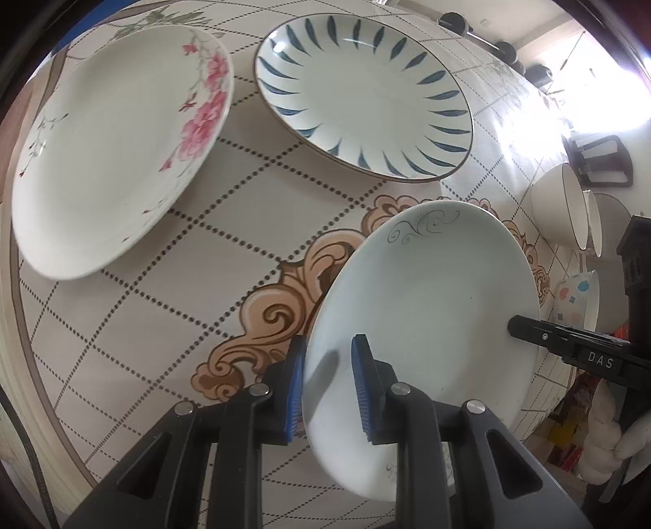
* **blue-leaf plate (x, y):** (366,98)
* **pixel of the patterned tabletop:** (252,212)
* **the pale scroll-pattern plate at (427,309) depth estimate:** 0.143 metres.
